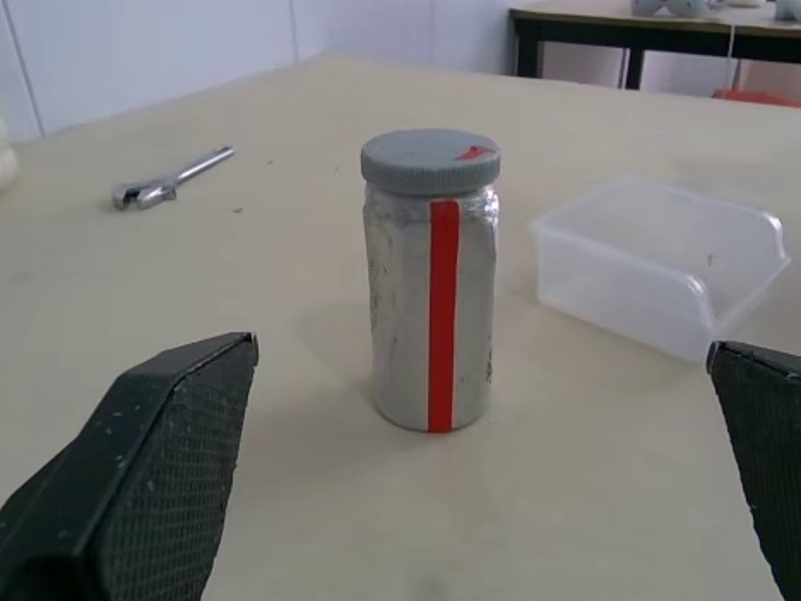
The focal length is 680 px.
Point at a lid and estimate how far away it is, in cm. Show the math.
Location: (409, 161)
Endpoints: (361, 162), (498, 162)
Apparent size = 498 - 361 = 137 px
Real size: about 4.6 cm
Depth = focal length * real size / apparent size = 680 * 4.6 / 137 = 22.8 cm
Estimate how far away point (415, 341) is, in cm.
24.6
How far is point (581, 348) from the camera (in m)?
0.314
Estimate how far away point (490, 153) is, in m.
0.228
